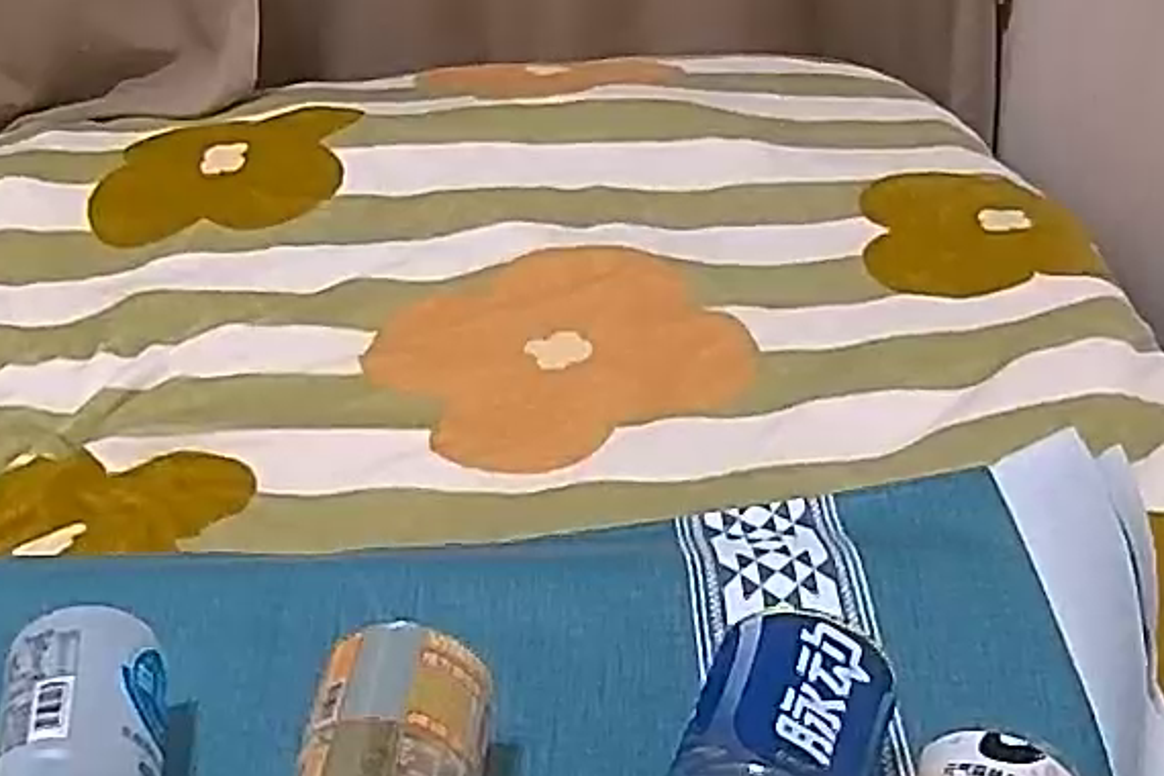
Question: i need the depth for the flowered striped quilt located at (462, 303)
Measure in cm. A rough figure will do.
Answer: Roughly 100 cm.

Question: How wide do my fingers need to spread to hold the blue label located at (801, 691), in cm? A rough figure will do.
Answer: Roughly 6 cm.

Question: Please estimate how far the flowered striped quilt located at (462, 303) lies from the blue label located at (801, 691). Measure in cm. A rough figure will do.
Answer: Roughly 68 cm.

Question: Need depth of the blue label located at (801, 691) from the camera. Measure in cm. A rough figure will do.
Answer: Roughly 38 cm.

